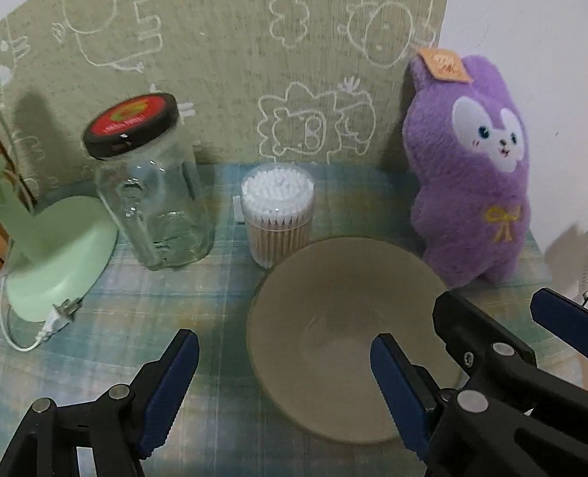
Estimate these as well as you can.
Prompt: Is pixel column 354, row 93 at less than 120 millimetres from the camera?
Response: no

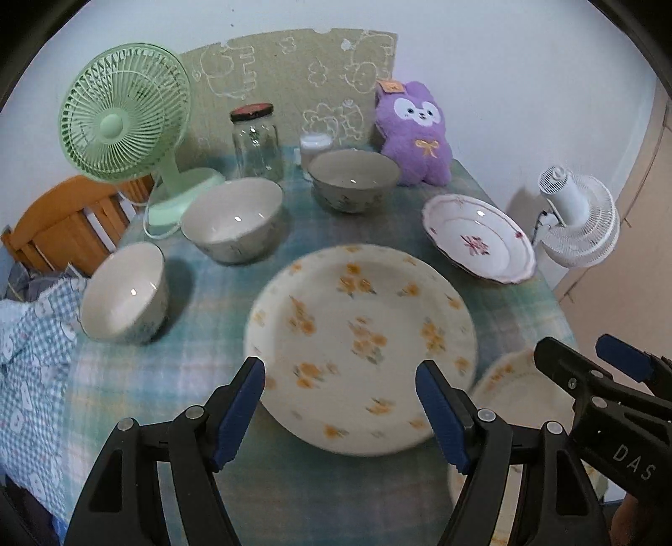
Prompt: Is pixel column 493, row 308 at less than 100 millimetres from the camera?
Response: no

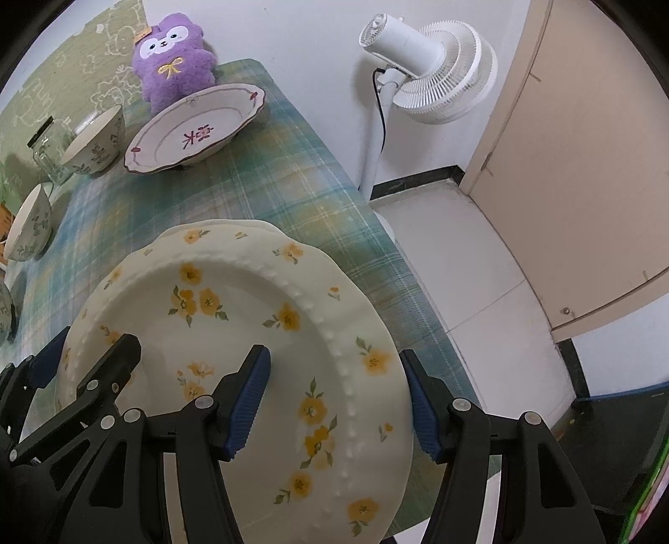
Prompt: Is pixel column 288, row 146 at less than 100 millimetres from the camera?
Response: no

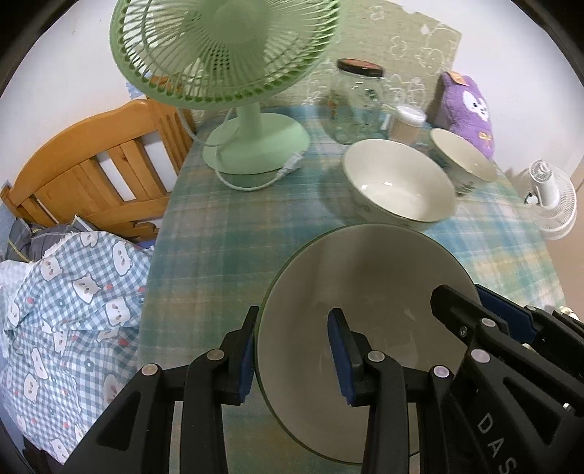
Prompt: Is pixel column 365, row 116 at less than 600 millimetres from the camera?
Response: yes

